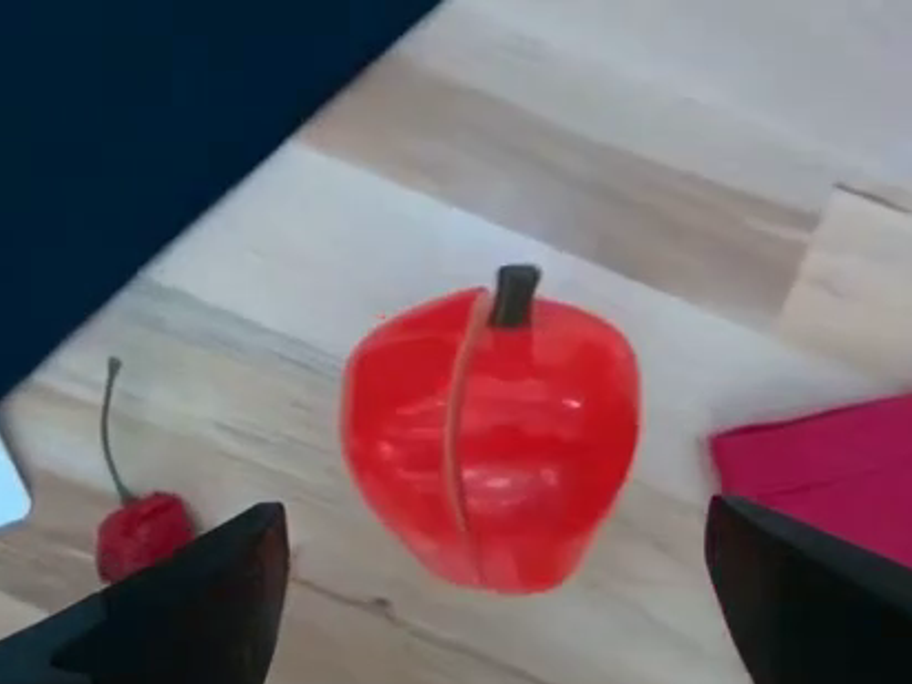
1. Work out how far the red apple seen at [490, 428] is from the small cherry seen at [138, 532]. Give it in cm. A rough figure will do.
It's about 9 cm.
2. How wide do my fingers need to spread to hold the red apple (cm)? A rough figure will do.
Best guess: 5 cm.
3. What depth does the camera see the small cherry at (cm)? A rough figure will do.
I'd say 16 cm.
